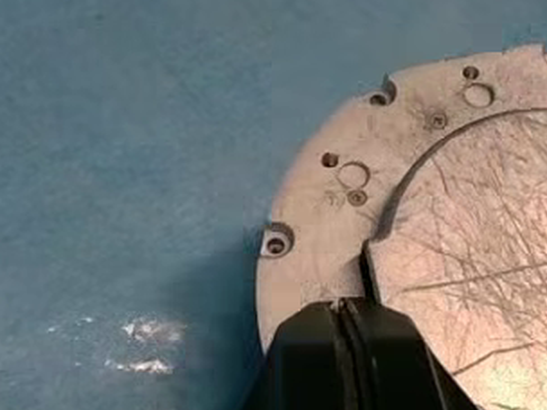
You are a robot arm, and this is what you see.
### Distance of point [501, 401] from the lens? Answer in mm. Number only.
97

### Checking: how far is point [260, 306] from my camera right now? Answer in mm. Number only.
106

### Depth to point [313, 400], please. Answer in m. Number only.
0.072

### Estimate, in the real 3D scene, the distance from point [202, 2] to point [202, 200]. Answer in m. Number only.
0.063

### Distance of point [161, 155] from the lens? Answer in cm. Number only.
16.4

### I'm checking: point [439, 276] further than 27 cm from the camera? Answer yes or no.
No

